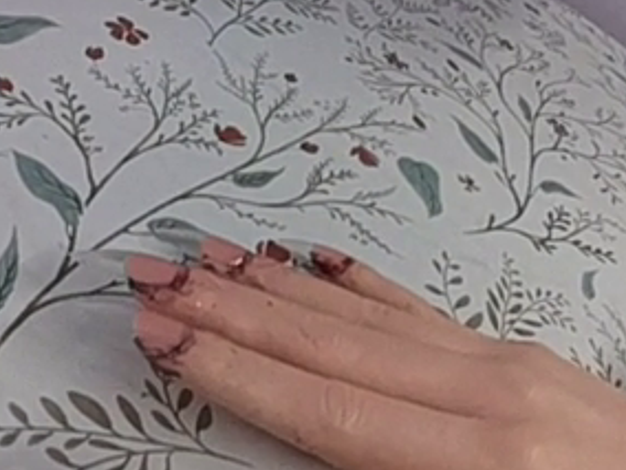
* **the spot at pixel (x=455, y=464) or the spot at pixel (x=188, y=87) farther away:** the spot at pixel (x=188, y=87)
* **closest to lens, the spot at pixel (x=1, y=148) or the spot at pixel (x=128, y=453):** the spot at pixel (x=128, y=453)
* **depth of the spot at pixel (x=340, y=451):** 0.15 m
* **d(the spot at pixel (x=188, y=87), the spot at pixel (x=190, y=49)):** 0.03 m
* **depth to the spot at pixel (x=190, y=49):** 0.28 m
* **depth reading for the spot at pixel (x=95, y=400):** 0.16 m
